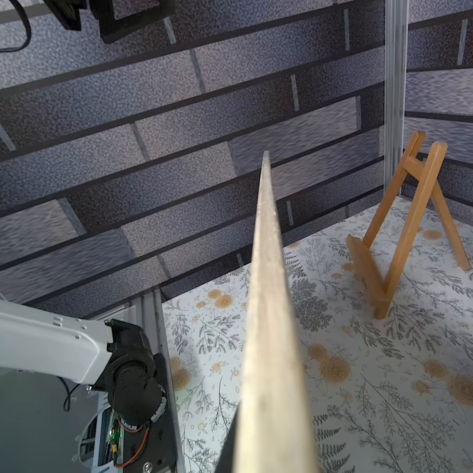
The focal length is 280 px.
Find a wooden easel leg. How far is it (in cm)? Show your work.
Pixel: (417, 139)
Edge pixels: (366, 246), (421, 131)
Size in pixels = sqrt((421 - 366)^2 + (246 - 131)^2) = 127 px
Real size: about 22.0 cm
Distance from the camera = focal length * real size / size in pixels = 280 * 22.0 / 127 = 48.5 cm
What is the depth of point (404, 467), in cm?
32.9
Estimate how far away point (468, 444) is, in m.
0.334
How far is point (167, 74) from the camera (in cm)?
54.0
